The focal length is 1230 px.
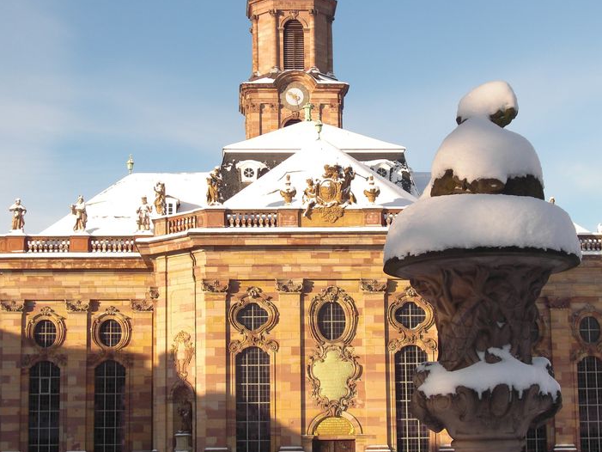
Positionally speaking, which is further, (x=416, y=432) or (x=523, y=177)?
(x=416, y=432)

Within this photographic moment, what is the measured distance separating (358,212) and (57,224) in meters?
16.3

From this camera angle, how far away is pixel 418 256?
11501 mm

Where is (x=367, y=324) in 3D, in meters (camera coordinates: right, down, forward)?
(2.36, 3.51, 43.84)

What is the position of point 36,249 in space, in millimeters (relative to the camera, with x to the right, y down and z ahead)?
(-10436, 932, 48584)

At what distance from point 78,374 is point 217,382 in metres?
7.17

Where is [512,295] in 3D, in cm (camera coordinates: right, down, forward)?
(202, 66, 1173)

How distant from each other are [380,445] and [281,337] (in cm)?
516

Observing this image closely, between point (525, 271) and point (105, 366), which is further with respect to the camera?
point (105, 366)

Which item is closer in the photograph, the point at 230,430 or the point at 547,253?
the point at 547,253

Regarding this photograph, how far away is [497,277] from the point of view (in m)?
11.6

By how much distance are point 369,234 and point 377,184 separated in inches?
174

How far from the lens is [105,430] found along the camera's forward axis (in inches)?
1872

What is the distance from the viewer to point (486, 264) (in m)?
11.5

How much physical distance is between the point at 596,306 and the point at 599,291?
1.89 feet

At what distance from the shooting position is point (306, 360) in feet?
144

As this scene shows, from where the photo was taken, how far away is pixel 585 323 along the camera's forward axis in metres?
46.9

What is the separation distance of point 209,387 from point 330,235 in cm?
683

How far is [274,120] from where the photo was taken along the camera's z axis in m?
61.8

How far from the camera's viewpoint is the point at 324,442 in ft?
142

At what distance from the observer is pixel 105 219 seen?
5475cm
